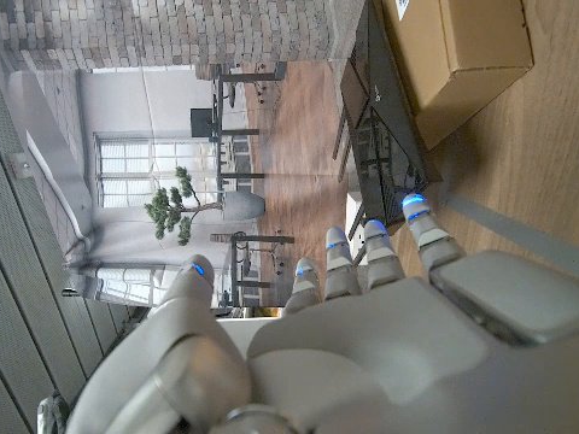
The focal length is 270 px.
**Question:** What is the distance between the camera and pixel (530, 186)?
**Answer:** 240mm.

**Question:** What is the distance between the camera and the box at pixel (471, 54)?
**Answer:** 233mm.

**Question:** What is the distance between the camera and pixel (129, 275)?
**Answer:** 729mm.

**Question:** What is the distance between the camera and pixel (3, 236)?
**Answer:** 1168mm.

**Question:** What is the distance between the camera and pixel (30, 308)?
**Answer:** 1286mm.

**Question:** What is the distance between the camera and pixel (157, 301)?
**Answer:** 731mm.

